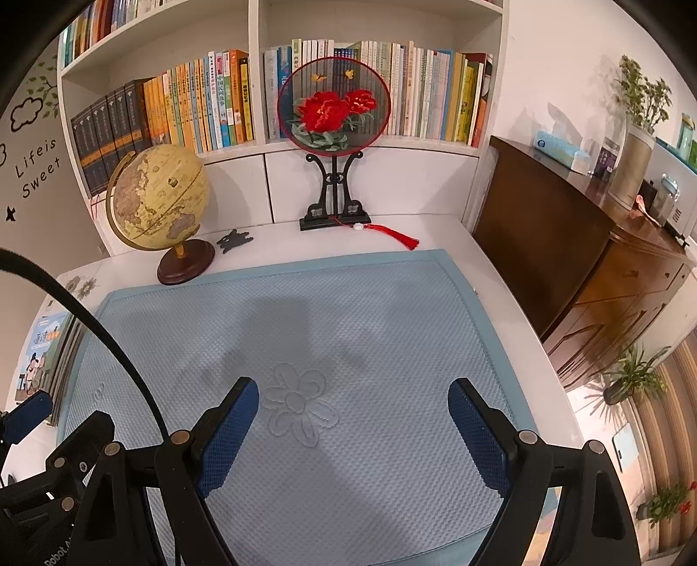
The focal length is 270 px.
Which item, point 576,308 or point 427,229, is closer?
point 576,308

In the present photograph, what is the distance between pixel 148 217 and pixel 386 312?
1.309 feet

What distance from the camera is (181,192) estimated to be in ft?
1.061

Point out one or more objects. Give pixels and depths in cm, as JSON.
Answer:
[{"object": "dark wooden cabinet", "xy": [565, 244], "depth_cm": 34.3}]

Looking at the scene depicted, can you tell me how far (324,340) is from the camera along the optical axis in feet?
1.194

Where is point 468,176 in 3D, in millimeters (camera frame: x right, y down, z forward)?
(281, -316, 544)

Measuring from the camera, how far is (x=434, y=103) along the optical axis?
17.38 inches

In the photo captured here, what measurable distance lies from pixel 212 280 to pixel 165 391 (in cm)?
21.9

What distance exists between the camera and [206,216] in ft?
1.713

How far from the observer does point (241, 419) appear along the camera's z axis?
9.2cm

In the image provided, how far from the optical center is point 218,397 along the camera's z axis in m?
0.299

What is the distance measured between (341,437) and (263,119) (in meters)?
0.540

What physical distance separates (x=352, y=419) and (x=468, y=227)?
594 mm

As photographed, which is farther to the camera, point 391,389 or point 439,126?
point 439,126

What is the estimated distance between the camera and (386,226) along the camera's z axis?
22.53 inches

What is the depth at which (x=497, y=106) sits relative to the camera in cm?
40.2

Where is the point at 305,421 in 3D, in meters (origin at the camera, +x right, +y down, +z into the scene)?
(-0.053, 0.131, 0.289)

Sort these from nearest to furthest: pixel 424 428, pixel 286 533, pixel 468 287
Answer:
pixel 286 533 → pixel 424 428 → pixel 468 287
